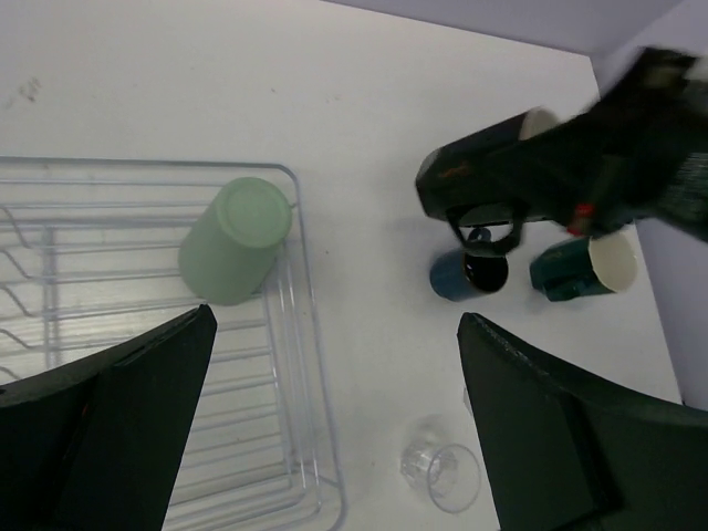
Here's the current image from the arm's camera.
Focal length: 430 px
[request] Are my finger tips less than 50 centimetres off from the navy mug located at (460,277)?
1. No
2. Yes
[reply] 2. Yes
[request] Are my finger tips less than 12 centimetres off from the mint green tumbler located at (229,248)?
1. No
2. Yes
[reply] 1. No
